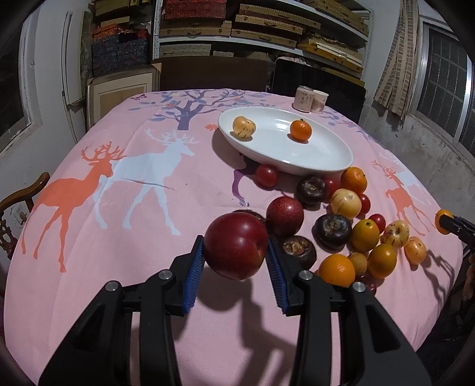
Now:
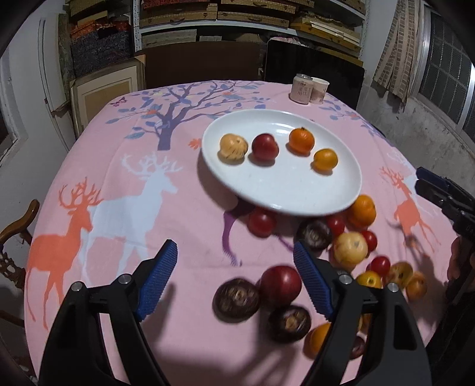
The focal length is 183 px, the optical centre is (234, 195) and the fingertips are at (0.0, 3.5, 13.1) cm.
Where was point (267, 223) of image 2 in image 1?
[272, 176]
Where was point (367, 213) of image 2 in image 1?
[358, 178]
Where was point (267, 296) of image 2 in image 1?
[273, 225]
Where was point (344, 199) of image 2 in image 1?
[338, 165]
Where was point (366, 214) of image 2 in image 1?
[358, 179]
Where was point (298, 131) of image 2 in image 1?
[298, 122]
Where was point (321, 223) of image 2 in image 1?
[317, 179]
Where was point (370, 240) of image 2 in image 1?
[363, 200]
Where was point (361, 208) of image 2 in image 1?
[352, 175]
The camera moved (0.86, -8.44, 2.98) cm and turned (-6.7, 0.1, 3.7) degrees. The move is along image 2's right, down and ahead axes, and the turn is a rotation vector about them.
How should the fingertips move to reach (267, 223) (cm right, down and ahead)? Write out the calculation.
Match in image 1: (272, 176)
Lens distortion: small
Without the rotation = (272, 176) rotated by (6.7, -0.1, -3.7) degrees = (270, 152)
Parallax in y = 152 - 223 = -71 px
Pixels from centre = 152 - 195 = -43 px
Depth = (focal length · move down - pixels from centre · move ahead) / parallax = (183 · (-8.44) - (-43) · 2.98) / (-71) = (-1544.52 - (-128.14)) / (-71) = -1416.38 / (-71) = 19.9 cm
Right of the camera = (x - centre x) · depth / focal length = (267 - 234) · 19.9 / 183 = 3.6 cm
Down from the camera = (y - centre y) · depth / focal length = (223 - 195) · 19.9 / 183 = 3.0 cm
Offset = (right, down, depth) - fingertips = (3.6, 3.0, 19.9) - (0.0, 3.5, 13.1) = (3.6, -0.5, 6.8) cm
Would the fingertips close on that exact spot? no
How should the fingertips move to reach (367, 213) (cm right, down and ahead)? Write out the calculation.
Match in image 1: (358, 178)
Lens distortion: too large to triangulate
Depth ≈ 19.0 cm
Right of the camera ≈ 17.1 cm
Down from the camera ≈ 2.3 cm
Offset = (right, down, depth) - fingertips = (17.1, 2.3, 19.0) - (0.0, 3.5, 13.1) = (17.1, -1.2, 5.9) cm
Would the fingertips close on that exact spot? no
